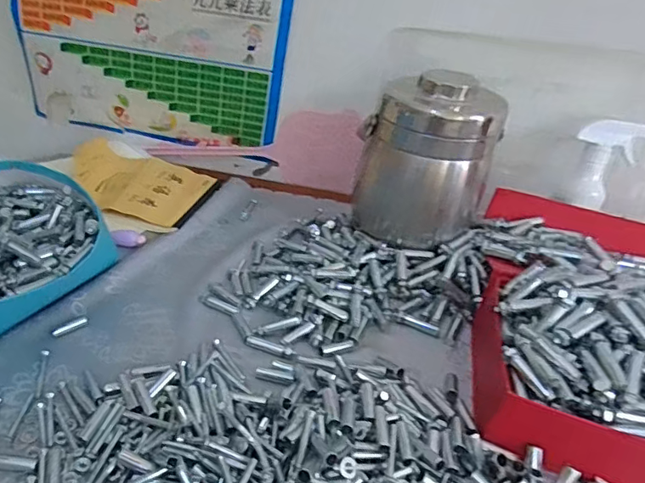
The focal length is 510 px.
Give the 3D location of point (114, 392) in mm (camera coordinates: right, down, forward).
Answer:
(-198, 145, 454)

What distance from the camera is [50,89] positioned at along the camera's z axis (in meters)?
0.869

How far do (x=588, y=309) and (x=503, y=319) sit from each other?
69mm

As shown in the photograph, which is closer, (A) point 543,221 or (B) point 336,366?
(B) point 336,366

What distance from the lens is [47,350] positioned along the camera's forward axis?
489 millimetres

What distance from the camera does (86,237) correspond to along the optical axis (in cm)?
54.7

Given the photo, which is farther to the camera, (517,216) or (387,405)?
(517,216)

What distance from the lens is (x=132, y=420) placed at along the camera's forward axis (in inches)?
17.01

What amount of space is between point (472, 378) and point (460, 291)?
128 millimetres

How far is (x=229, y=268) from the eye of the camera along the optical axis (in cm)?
65.1

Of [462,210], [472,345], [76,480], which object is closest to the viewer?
[76,480]

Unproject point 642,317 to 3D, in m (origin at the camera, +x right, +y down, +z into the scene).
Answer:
(0.270, 0.067, 0.507)

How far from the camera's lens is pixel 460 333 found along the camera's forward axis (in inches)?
24.93

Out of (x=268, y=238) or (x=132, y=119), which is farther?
(x=132, y=119)

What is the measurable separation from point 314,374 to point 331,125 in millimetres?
486

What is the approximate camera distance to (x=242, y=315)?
587 millimetres

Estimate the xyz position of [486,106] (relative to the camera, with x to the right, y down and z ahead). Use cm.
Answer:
(18.7, -15.9, 66.8)

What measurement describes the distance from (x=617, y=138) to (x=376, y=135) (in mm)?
316

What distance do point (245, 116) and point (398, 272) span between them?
1.269 ft

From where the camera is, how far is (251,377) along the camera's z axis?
51.2 cm

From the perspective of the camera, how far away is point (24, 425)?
1.352 feet

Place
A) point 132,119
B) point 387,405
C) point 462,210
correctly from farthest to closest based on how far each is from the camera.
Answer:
point 132,119 > point 462,210 > point 387,405

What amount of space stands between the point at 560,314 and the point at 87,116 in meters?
0.795
